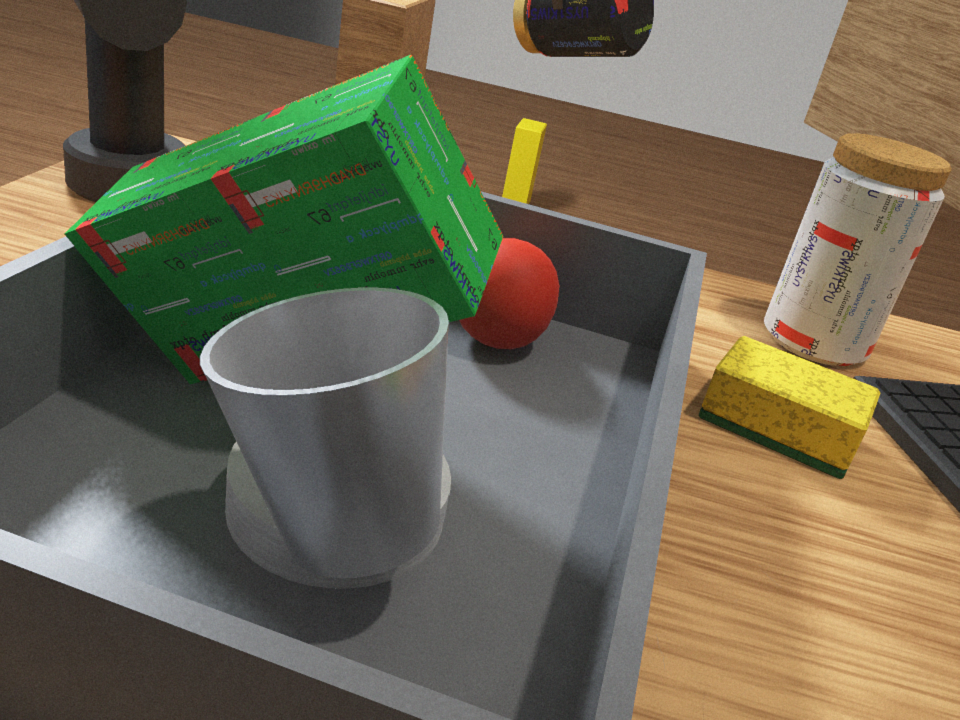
| depth order the box located at (295, 214) vs the jar located at (855, 248) - farther | The jar |
| the sponge located at (790, 405) or the cup located at (344, 439) nearer camera | The cup |
| the jar located at (855, 248) to the cup located at (344, 439) dist | 16.9 inches |
| the spot at (170, 630) depth estimate | 9.2 inches |
| farther object (the spot at (942, 70) | the spot at (275, 117)) | The spot at (942, 70) |
| the spot at (31, 465) range from camera | 15.0 inches |
| spatial distance the box located at (295, 214) to the sponge located at (790, 405) | 11.7 inches |
| closer to viewer the spot at (352, 543) vs the spot at (420, 211) | The spot at (352, 543) |
